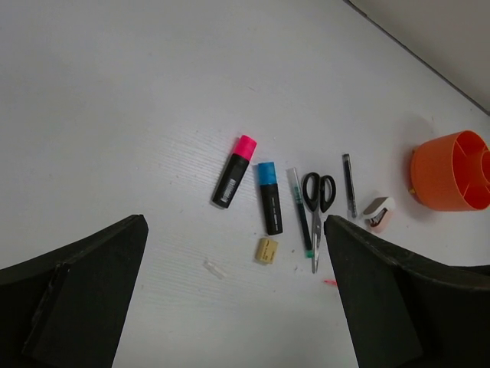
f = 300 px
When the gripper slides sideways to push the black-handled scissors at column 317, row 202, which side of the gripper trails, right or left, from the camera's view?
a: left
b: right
a
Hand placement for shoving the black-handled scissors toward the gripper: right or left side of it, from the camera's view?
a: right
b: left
a
